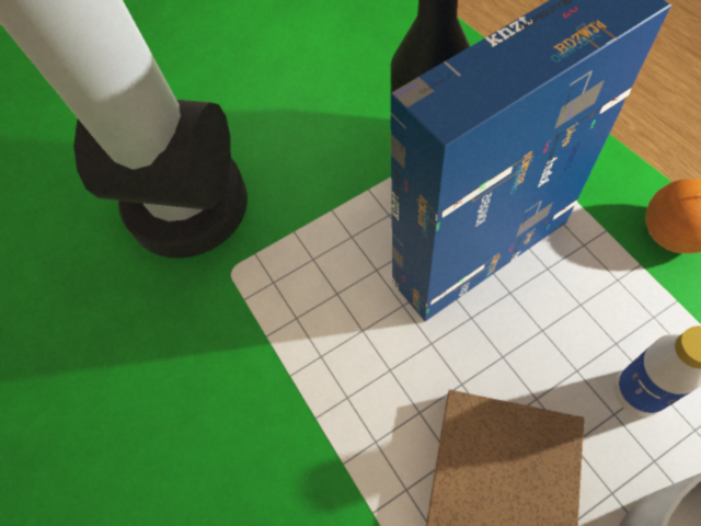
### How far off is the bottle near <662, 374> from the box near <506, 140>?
roughly 235 mm

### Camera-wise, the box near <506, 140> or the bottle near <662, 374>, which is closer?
the box

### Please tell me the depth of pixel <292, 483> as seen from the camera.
roughly 550 mm

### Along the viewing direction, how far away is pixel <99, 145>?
roughly 563 mm

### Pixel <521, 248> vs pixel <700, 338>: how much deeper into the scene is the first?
roughly 172 mm

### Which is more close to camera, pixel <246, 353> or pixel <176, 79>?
pixel <246, 353>

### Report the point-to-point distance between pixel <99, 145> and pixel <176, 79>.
roughly 272 mm

